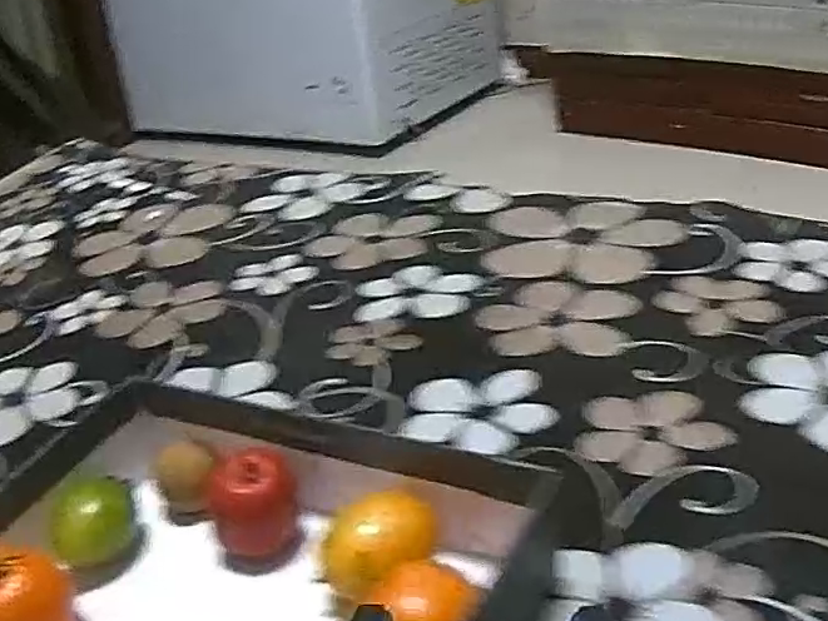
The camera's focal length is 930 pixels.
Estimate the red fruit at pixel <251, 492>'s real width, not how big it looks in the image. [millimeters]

29 mm

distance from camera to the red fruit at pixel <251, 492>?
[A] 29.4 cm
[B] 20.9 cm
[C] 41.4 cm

[A] 29.4 cm

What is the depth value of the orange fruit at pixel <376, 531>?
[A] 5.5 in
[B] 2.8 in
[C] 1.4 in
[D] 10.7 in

[D] 10.7 in

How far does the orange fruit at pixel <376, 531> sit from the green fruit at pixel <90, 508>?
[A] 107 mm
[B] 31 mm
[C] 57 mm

[A] 107 mm

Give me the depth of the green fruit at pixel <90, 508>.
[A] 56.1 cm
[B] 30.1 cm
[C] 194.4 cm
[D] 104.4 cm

[B] 30.1 cm

